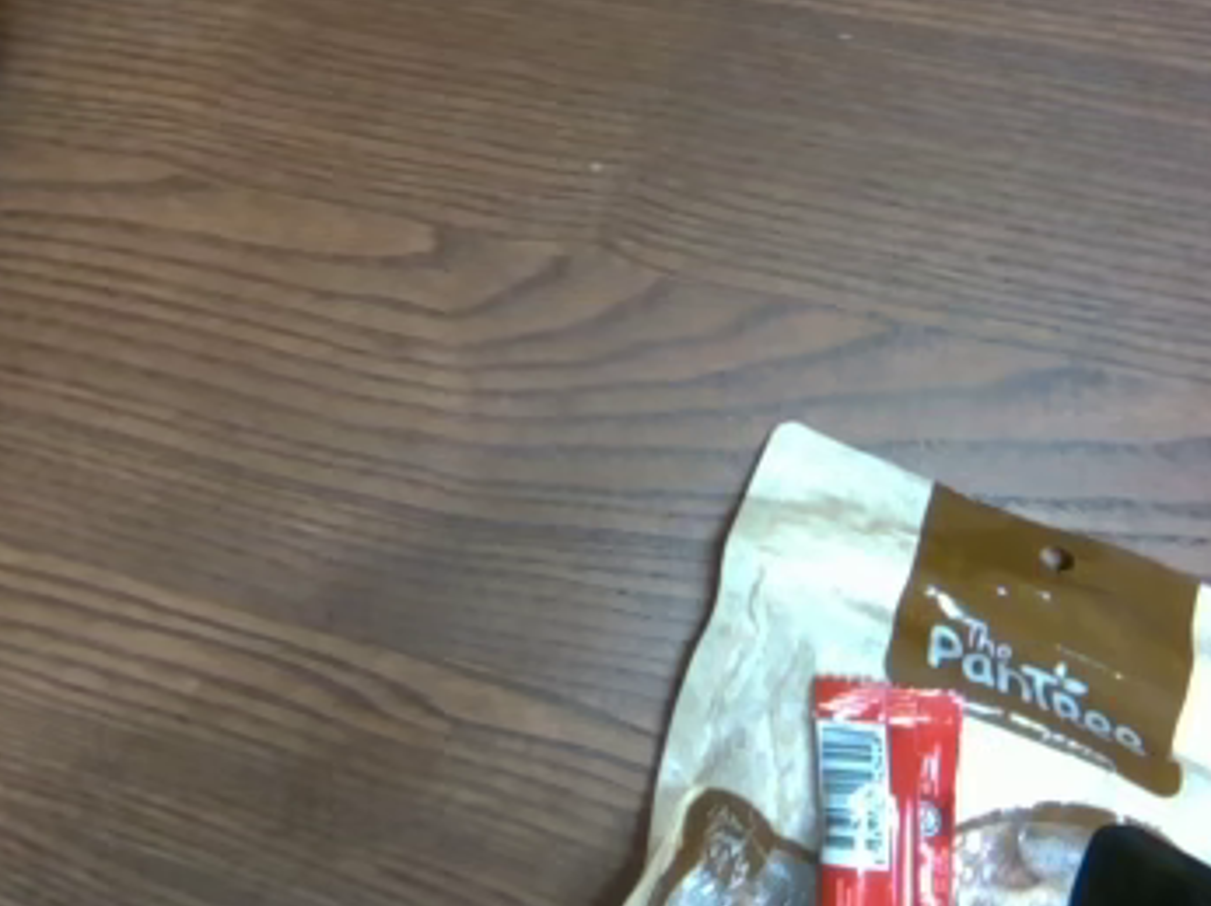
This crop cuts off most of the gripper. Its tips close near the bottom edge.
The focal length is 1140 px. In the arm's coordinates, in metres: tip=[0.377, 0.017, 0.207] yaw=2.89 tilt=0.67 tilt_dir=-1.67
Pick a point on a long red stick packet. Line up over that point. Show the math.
Long red stick packet: at (883, 725)
Spot straight below the gripper: (536, 783)
Offset right in the image ≈ 0.083 m
Offset up in the image ≈ 0.016 m
Image right, in the arm's axes = (cos(yaw), sin(yaw)) = (cos(2.89), sin(2.89)) = (-0.969, 0.249)
Image up, in the arm's axes = (-sin(yaw), cos(yaw)) = (-0.249, -0.969)
Move = offset right · image right + offset up · image up = 0.083 · (-0.969, 0.249) + 0.016 · (-0.249, -0.969) = (-0.084, 0.005) m
Goal = tip + move = (0.377, 0.017) + (-0.084, 0.005) = (0.293, 0.022) m
Length of the move = √((-0.084)² + 0.005²) = 0.084 m
Lined up before moving (within 0.02 m)? 0.084 ≥ 0.02, so no
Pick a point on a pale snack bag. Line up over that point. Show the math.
Pale snack bag: at (1163, 711)
Spot straight below the gripper: (536, 783)
Offset right in the image ≈ 0.150 m
Offset up in the image ≈ 0.019 m
Image right, in the arm's axes = (cos(yaw), sin(yaw)) = (cos(2.89), sin(2.89)) = (-0.969, 0.249)
Image up, in the arm's axes = (-sin(yaw), cos(yaw)) = (-0.249, -0.969)
Move = offset right · image right + offset up · image up = 0.150 · (-0.969, 0.249) + 0.019 · (-0.249, -0.969) = (-0.150, 0.019) m
Goal = tip + move = (0.377, 0.017) + (-0.150, 0.019) = (0.227, 0.036) m
Length of the move = √((-0.150)² + 0.019²) = 0.151 m
Lined up before moving (within 0.02 m)? 0.151 ≥ 0.02, so no
